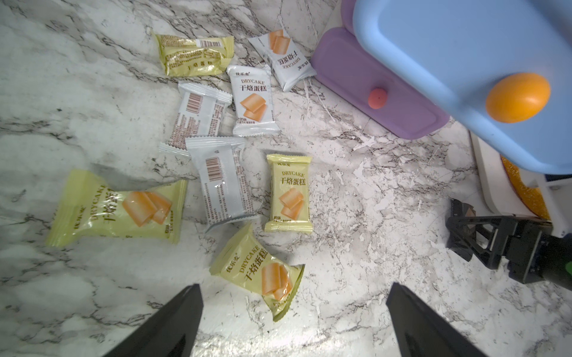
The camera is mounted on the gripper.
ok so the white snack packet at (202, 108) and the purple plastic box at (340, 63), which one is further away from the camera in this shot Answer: purple plastic box
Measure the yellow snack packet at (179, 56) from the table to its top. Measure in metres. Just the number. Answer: 0.026
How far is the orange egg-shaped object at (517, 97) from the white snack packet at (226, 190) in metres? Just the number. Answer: 0.205
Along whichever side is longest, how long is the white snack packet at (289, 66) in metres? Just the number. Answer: 0.070
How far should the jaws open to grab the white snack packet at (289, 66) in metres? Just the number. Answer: 0.042
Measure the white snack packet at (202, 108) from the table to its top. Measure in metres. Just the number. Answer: 0.016
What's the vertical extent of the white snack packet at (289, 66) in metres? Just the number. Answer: 0.022
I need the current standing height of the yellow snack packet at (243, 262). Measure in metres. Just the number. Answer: 0.027
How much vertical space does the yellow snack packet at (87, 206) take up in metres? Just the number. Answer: 0.030
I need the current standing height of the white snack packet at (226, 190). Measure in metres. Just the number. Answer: 0.026
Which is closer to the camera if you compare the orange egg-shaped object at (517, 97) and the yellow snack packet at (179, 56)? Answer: orange egg-shaped object
